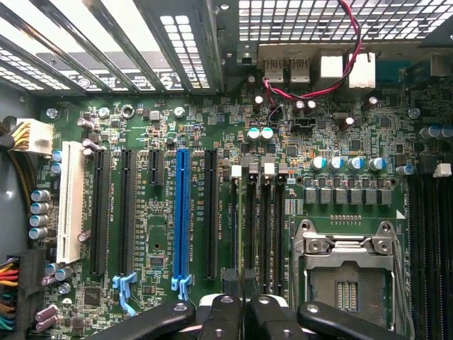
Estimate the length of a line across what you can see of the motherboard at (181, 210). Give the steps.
Physical span ≈ 26.7 cm
Endpoints: (47, 212), (409, 209)
Span in pixels = √((409 − 47)² + (212 − 209)²) = 362 px
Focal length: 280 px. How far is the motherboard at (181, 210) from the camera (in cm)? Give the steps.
Distance = focal length × physical span / span in pixels = 280 × 26.7 / 362 = 20.7 cm
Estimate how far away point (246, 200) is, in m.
0.202
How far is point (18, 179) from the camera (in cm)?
20.6
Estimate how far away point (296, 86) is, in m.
0.197
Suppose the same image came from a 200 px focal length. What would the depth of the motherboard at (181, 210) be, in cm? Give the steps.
Distance = focal length × physical span / span in pixels = 200 × 26.7 / 362 = 14.8 cm
